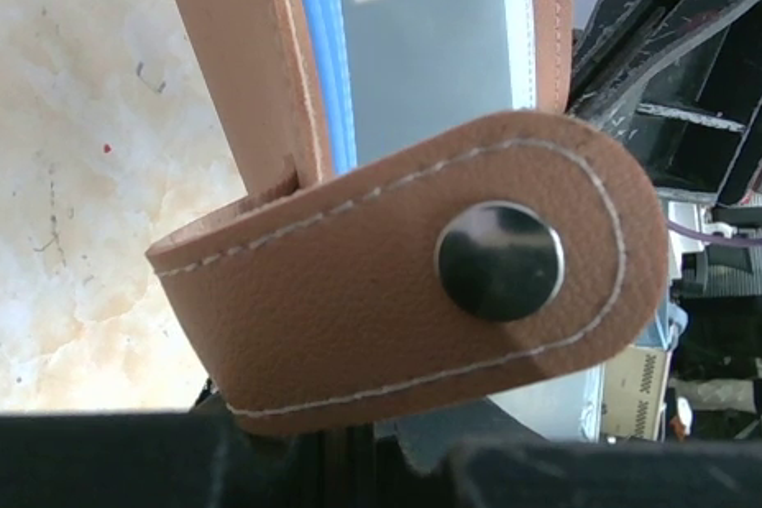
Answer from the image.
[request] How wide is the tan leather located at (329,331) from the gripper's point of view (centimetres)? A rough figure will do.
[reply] About 2 centimetres across.
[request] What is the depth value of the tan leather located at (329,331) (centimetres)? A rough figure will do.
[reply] Its depth is about 7 centimetres.
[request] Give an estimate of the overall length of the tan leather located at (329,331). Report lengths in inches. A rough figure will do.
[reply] It's about 2 inches long.
